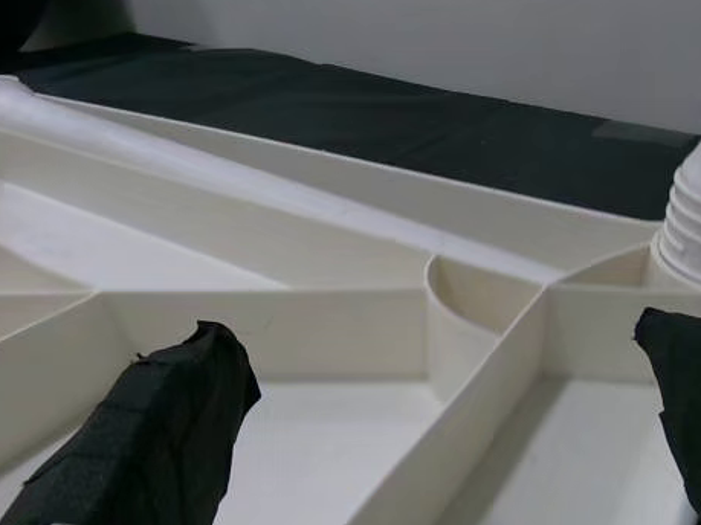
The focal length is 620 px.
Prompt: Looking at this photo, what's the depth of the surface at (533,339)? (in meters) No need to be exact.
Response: I'd say 0.19 m.

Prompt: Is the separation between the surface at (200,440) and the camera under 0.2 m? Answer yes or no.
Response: yes

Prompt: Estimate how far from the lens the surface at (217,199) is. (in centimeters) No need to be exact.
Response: 29 cm, roughly.

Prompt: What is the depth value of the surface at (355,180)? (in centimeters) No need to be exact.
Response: Depth: 28 cm.

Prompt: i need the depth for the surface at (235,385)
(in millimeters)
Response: That's 95 mm.

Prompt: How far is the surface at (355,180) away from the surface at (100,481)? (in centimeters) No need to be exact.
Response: Roughly 23 cm.

